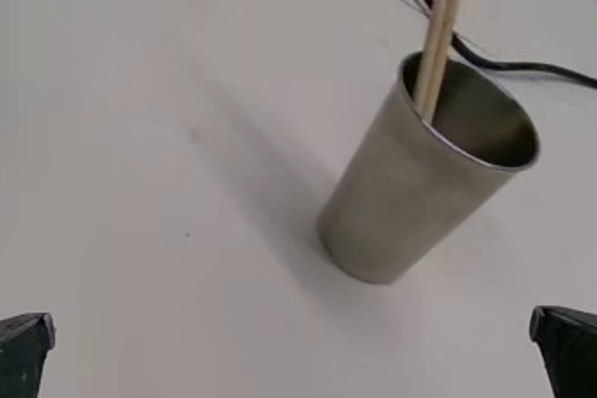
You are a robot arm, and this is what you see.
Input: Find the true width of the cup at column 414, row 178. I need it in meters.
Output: Probably around 0.051 m.
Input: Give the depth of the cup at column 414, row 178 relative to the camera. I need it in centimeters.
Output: Approximately 25.3 cm.
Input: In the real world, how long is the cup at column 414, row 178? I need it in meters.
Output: That's around 0.095 m.
